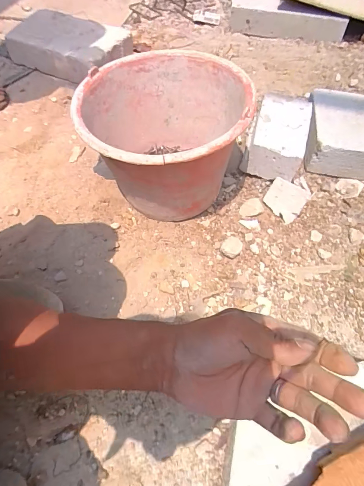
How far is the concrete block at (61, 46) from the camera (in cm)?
88.5
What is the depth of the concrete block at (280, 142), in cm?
65.5
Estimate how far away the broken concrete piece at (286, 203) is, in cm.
59.6
